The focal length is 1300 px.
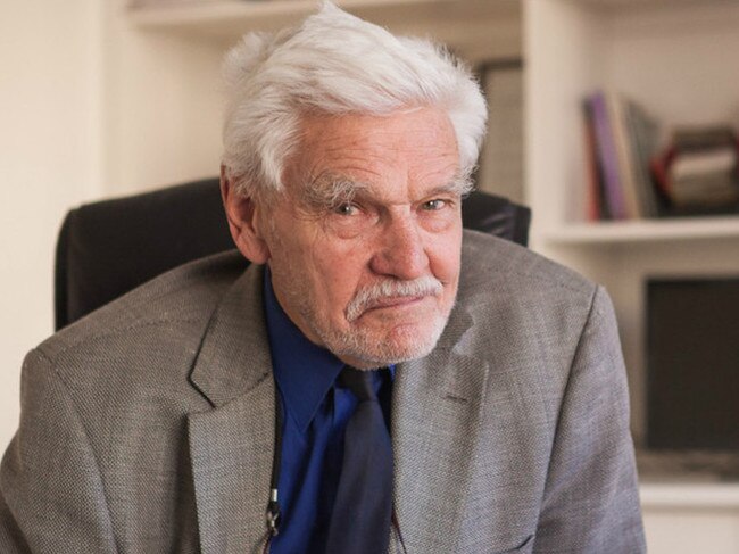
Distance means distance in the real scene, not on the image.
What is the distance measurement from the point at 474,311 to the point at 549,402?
0.14m

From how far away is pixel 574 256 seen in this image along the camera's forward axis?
267 cm

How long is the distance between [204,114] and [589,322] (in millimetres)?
1726

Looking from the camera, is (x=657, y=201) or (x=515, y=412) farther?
(x=657, y=201)

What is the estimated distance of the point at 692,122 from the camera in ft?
9.07

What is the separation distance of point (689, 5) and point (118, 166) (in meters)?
1.28

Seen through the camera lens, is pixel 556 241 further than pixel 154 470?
Yes

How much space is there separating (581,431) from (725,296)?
129 cm

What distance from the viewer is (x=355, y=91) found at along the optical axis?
1334 mm

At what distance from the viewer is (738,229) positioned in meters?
2.45

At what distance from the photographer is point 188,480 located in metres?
1.40

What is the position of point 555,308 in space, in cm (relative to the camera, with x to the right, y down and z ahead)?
(22, 4, 152)

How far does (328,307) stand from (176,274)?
250mm

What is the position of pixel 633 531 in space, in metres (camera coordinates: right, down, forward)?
(0.30, 0.29, 1.50)

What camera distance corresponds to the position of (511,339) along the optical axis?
150 cm

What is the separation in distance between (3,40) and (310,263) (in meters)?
1.38

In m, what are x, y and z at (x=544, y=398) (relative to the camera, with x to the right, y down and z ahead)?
(0.20, 0.14, 1.47)

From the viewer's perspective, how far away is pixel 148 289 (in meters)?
1.53

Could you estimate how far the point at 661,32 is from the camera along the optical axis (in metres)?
2.81

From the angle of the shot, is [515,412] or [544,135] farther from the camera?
[544,135]

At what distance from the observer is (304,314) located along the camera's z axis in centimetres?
143
